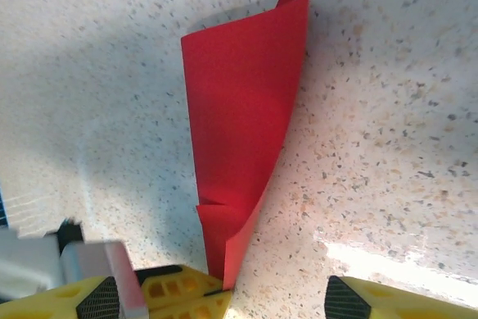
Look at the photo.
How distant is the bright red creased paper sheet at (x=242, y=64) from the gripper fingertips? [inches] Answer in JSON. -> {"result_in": 4}
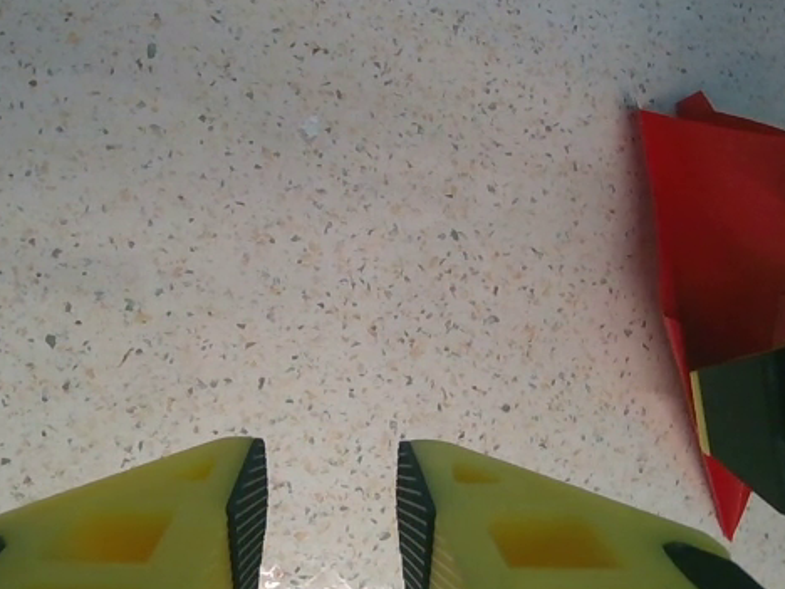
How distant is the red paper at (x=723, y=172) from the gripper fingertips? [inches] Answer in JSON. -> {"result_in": 11}
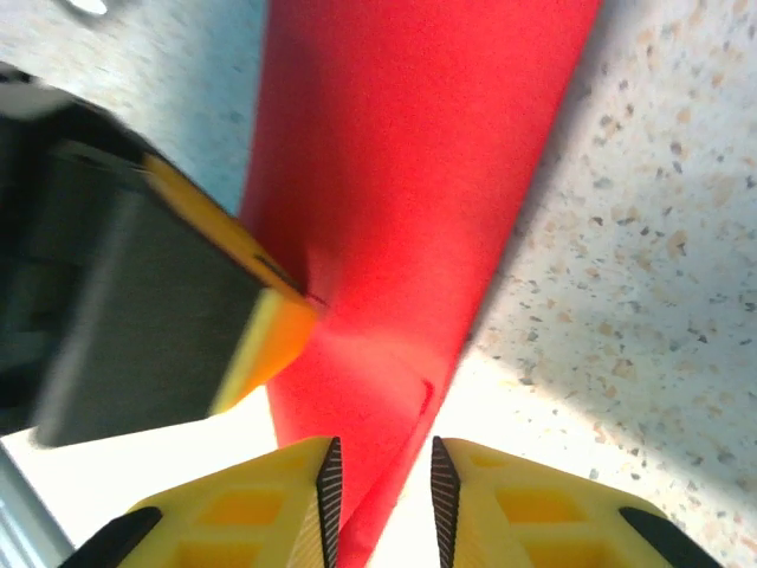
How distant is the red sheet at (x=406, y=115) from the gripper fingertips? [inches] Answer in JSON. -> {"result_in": 3}
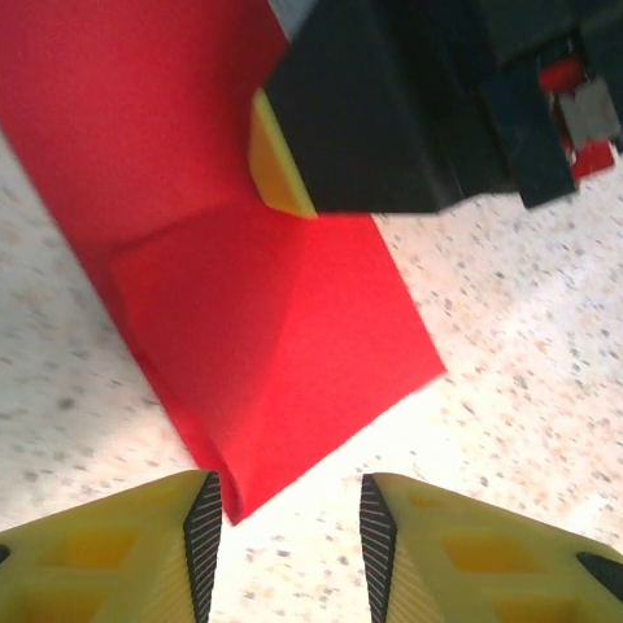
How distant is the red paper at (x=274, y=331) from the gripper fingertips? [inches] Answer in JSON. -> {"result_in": 3}
